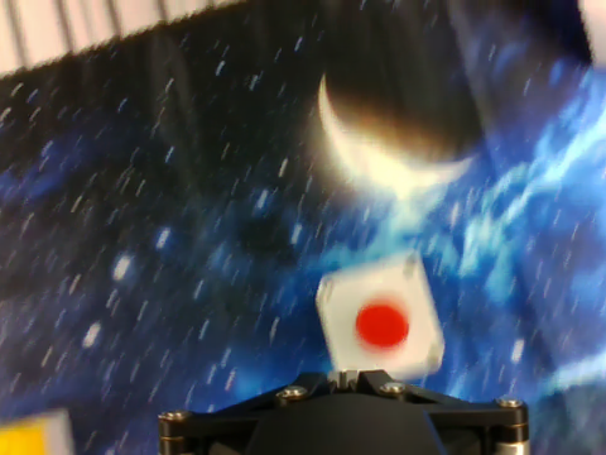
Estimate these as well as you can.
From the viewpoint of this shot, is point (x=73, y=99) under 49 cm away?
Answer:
Yes.
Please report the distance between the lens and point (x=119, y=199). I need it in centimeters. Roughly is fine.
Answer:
31
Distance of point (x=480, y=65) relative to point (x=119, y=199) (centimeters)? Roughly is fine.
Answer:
21
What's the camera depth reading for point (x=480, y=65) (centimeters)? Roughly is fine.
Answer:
30
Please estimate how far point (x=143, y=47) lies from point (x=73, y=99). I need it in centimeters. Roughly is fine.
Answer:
5
